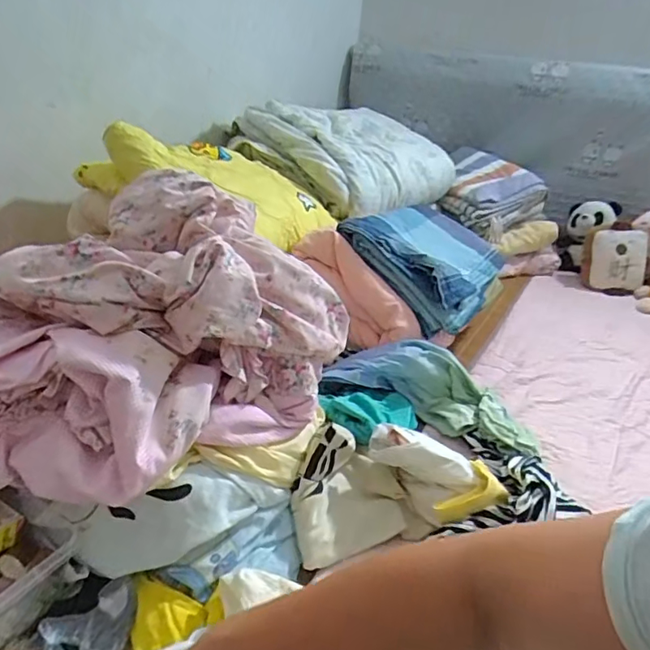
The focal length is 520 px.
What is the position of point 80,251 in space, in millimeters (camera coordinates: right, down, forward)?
(-282, -84, 608)

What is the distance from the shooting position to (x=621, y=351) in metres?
1.233

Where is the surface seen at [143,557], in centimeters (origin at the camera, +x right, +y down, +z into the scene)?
(-19.0, 24.3, 54.9)

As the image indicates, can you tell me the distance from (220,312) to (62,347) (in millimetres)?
158

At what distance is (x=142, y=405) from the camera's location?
522mm

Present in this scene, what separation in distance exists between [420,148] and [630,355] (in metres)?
0.748

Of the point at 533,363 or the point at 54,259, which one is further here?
the point at 533,363

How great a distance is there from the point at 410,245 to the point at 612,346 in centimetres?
61.1

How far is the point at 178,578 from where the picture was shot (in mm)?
561

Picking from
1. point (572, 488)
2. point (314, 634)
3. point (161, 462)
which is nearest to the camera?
point (314, 634)

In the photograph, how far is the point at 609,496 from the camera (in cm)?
79.5

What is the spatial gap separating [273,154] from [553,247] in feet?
3.155

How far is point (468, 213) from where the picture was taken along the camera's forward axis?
147.9cm

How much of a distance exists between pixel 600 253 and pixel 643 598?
1523 mm

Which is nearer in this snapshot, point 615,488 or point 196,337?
point 196,337

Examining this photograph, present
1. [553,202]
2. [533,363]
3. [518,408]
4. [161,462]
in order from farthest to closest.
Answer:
1. [553,202]
2. [533,363]
3. [518,408]
4. [161,462]

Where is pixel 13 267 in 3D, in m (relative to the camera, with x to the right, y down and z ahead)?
(-0.359, -0.066, 0.609)

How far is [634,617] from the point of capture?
23.5 centimetres

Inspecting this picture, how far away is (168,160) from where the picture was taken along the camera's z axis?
89.6 cm

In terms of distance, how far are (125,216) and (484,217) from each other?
112.6cm

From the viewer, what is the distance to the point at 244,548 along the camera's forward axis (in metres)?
0.601

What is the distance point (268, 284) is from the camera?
620 millimetres

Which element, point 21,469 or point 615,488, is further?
point 615,488
